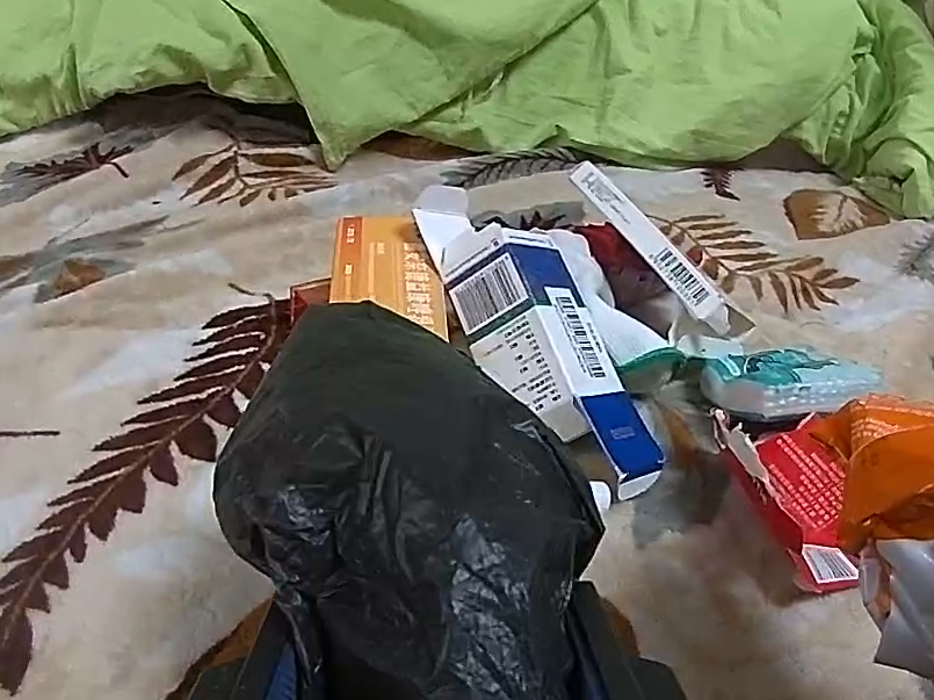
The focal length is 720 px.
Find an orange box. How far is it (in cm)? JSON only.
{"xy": [378, 259], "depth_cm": 29.9}
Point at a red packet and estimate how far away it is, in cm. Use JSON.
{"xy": [790, 478], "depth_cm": 23.2}
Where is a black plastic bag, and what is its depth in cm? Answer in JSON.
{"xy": [424, 526], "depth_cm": 9.8}
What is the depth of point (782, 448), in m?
0.24
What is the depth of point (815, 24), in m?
0.56
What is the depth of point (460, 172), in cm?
52.0
